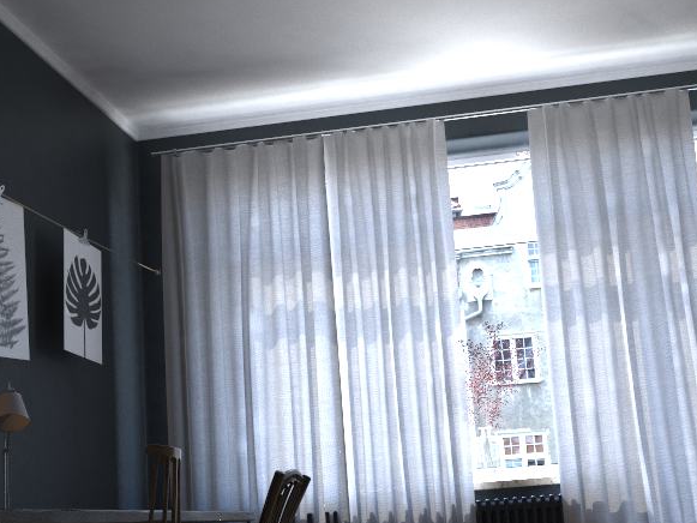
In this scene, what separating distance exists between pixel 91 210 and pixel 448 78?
2.01 metres

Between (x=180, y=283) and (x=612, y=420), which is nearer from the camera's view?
(x=612, y=420)

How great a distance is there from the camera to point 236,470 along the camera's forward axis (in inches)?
218

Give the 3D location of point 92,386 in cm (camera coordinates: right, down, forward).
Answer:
(-126, 62, 529)

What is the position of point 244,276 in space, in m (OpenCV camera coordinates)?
(-0.56, 0.08, 5.78)

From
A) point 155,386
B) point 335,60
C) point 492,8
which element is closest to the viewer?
point 492,8

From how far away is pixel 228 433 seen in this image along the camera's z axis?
559 centimetres

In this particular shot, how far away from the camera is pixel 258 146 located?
19.5ft

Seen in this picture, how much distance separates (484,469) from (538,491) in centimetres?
30

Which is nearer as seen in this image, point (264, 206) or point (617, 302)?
point (617, 302)

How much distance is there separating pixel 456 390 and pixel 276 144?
1692 mm

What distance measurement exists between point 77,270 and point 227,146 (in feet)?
4.29

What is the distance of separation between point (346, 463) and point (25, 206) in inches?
79.5

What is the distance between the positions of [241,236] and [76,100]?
1089 millimetres

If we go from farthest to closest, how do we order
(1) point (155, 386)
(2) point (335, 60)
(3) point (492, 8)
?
(1) point (155, 386) → (2) point (335, 60) → (3) point (492, 8)

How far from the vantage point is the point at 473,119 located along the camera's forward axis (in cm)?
593

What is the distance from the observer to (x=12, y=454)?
4425 millimetres

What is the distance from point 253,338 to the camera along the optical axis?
18.8 feet

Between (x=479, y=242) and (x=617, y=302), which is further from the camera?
(x=479, y=242)

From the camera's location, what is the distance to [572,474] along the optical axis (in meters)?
5.21

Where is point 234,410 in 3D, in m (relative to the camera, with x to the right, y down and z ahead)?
(-0.60, 0.79, 5.62)

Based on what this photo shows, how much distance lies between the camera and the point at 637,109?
5.58 metres

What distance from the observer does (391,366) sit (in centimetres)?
548
